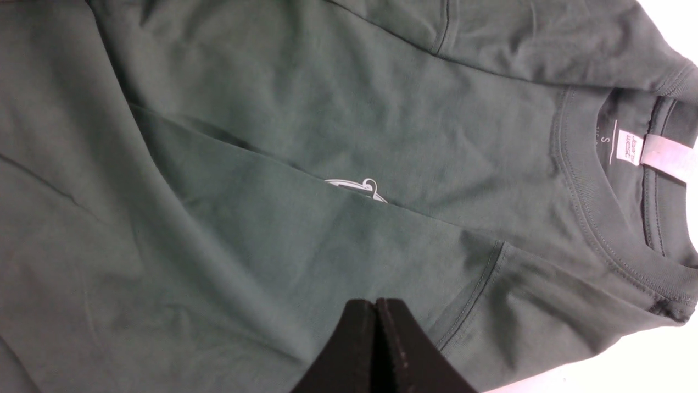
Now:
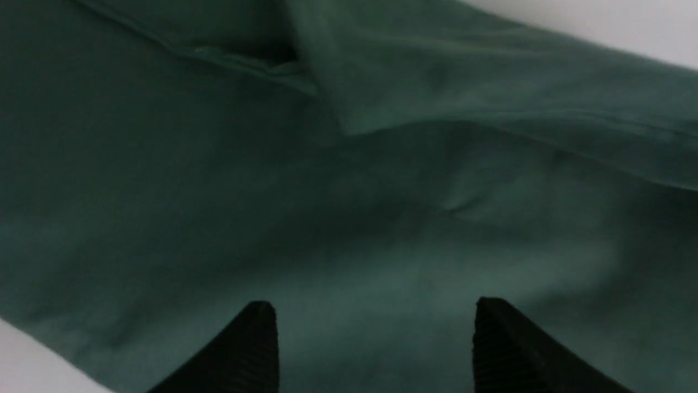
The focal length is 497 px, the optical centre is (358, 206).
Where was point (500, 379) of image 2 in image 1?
on the gripper
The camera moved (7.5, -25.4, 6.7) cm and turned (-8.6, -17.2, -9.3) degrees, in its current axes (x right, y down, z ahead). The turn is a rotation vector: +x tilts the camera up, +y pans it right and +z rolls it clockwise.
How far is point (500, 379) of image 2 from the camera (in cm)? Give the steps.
Same point in image 1: it moves with the camera, so can't triangulate
Depth ≈ 9.9 cm
